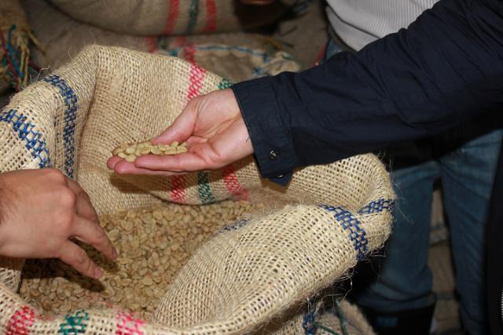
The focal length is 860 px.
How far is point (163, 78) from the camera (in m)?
1.262
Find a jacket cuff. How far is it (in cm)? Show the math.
Location: (266, 129)
Edges: (250, 81), (284, 183)
Apparent span = √((284 − 250)² + (183 − 81)²) = 108 px
Real span ≈ 14.5 cm
Distance = focal length × real span ÷ apparent span = 860 × 14.5 ÷ 108 = 115.5 cm
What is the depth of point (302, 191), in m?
1.230
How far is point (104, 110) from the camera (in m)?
1.256
